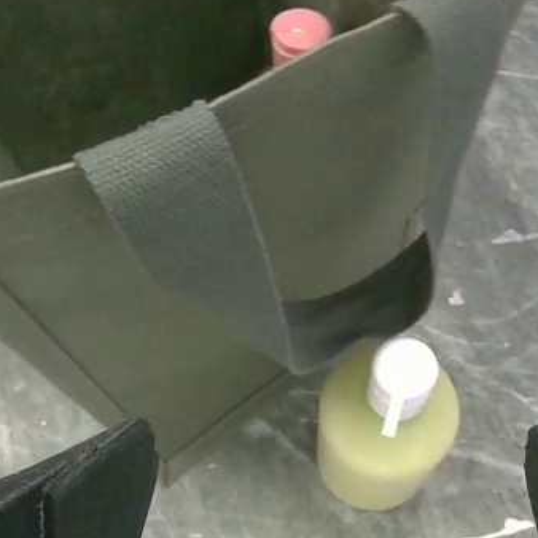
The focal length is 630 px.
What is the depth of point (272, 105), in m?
0.21
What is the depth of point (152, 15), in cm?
38.3
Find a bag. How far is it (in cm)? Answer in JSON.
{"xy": [177, 222], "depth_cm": 18.7}
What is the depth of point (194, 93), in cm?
44.5
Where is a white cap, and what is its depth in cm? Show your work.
Position in the image: (406, 368)
Edge pixels: (382, 416), (420, 341)
Size in the image = sqrt((420 - 382)**2 + (416 - 341)**2) = 84 px
Physical size ~ 4.1 cm
Depth = focal length * physical size / size in the image = 630 * 4.1 / 84 = 30.8 cm
